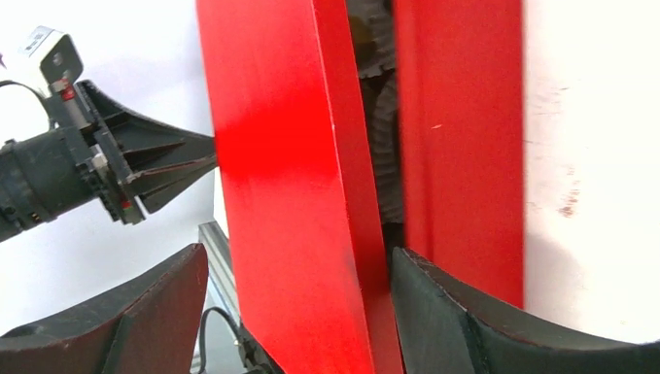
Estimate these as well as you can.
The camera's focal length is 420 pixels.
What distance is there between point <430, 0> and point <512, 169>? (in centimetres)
7.6 centimetres.

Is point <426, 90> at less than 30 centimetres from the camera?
Yes.

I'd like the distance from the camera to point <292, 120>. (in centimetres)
17.1 centimetres.

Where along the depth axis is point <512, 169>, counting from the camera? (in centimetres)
18.1 centimetres.

